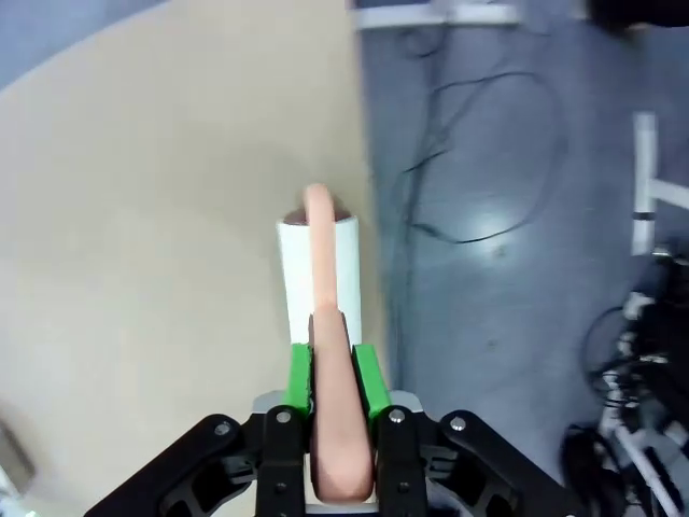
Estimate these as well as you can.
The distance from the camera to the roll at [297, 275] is 203 millimetres.
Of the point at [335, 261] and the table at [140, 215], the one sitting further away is the table at [140, 215].
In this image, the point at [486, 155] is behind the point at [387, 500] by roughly 998 millimetres.
